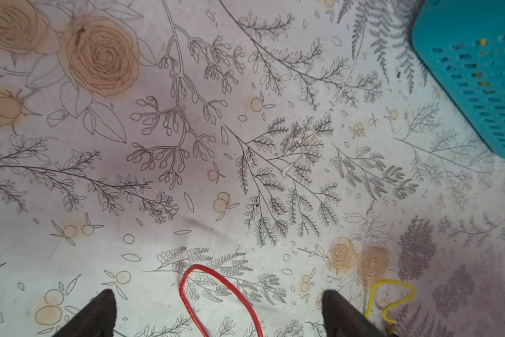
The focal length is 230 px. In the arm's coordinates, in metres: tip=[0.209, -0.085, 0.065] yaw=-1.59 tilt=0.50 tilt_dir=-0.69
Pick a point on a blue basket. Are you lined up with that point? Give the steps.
Blue basket: at (484, 65)
Where the gripper would land: (189, 248)
Offset right in the image ≈ 0.211 m
Offset up in the image ≈ 0.119 m
Image right, in the arm's axes = (cos(yaw), sin(yaw)) = (cos(-1.59), sin(-1.59)) = (-0.019, -1.000)
Image up, in the arm's axes = (-sin(yaw), cos(yaw)) = (1.000, -0.019)
Move = offset right · image right + offset up · image up = 0.211 · (-0.019, -1.000) + 0.119 · (1.000, -0.019) = (0.115, -0.213) m
Goal = tip + move = (0.209, -0.085) + (0.115, -0.213) = (0.324, -0.298) m
Distance to move = √(0.115² + (-0.213)²) = 0.242 m
Lined up (within 0.02 m)? 0.242 ≥ 0.02, so no
